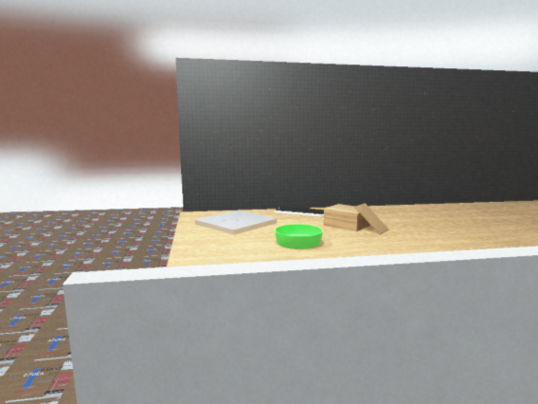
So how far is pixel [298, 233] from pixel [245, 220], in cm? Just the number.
17
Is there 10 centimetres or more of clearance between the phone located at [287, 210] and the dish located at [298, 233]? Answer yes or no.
Yes
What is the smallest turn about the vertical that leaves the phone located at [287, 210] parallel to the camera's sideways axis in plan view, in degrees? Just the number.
22
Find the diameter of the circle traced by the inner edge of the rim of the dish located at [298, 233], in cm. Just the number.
11
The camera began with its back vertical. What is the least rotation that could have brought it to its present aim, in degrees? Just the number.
11
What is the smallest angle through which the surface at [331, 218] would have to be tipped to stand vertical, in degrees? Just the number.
0
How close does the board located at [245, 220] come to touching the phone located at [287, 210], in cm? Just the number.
9
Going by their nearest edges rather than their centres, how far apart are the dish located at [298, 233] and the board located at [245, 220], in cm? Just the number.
11
